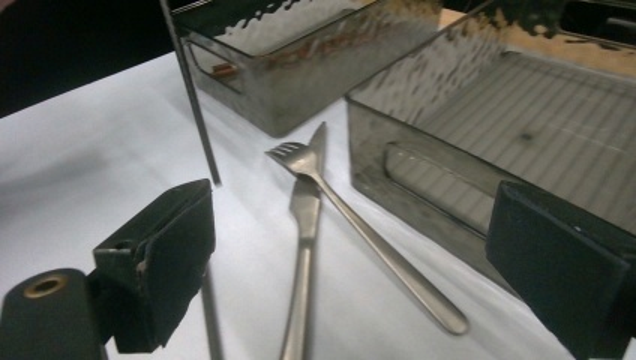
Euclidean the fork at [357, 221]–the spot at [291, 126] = 11.6cm.
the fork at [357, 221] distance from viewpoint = 21.1cm.
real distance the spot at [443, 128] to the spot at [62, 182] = 32.5cm.
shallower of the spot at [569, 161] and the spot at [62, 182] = The spot at [569, 161].
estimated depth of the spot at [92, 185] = 26.8cm.
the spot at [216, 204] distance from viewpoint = 24.0cm.
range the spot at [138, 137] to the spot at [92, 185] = 6.3cm.
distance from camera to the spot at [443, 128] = 27.2cm.
